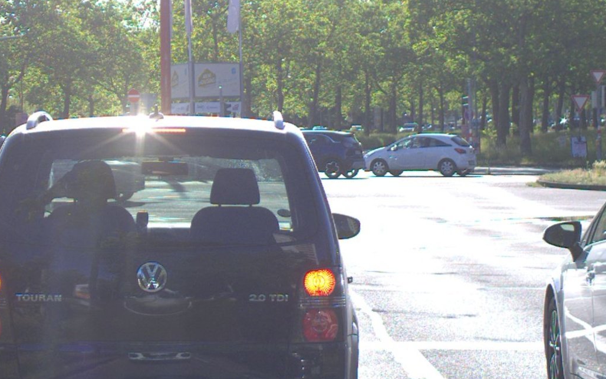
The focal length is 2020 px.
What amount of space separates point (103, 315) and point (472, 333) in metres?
8.80

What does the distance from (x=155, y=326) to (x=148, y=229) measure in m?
1.74

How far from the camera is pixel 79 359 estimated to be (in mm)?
7924

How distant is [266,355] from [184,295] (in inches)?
15.9

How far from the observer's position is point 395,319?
17.5 meters

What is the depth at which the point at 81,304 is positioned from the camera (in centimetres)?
798

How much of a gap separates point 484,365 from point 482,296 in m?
6.36

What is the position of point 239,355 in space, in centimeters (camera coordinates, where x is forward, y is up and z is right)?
(805, -66, -25)

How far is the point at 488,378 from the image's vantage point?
13180mm

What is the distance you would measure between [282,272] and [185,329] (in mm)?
455

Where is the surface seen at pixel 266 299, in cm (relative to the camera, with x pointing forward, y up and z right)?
(799, -43, -14)

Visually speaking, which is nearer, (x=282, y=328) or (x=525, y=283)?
(x=282, y=328)

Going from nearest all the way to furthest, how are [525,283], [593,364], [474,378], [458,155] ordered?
[593,364], [474,378], [525,283], [458,155]

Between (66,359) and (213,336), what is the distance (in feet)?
1.94

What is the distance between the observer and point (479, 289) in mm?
21309

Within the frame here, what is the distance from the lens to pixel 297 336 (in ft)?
26.4

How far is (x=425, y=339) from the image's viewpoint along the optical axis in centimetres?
1568

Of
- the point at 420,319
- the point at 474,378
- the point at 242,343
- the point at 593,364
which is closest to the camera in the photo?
the point at 242,343

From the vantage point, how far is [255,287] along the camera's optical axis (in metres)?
7.99

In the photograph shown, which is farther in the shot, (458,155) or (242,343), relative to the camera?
(458,155)

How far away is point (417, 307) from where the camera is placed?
738 inches

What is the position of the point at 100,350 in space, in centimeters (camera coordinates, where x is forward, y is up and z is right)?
(798, -63, -80)

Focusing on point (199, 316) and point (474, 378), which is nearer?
point (199, 316)
